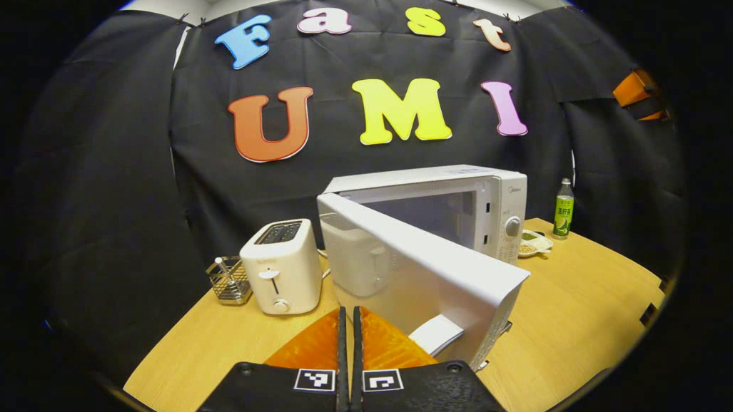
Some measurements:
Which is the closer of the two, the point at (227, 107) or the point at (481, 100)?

the point at (227, 107)

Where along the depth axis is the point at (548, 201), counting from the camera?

78.6 cm

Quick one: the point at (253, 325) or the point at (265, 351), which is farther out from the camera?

the point at (253, 325)

